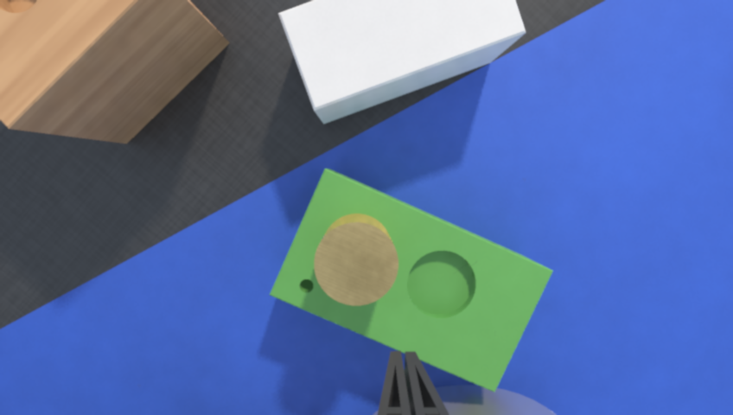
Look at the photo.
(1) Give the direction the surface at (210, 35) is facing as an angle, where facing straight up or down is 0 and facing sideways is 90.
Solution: 90°
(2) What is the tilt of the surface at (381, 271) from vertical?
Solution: 90°
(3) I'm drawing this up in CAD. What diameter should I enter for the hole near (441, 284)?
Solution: 26 millimeters
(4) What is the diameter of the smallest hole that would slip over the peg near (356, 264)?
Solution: 26 millimeters
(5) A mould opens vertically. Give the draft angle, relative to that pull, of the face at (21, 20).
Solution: 90°
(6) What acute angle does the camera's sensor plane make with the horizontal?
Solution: 4°
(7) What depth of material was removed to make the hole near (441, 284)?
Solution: 5 millimeters
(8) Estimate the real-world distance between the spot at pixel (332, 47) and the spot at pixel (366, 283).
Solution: 79 millimeters
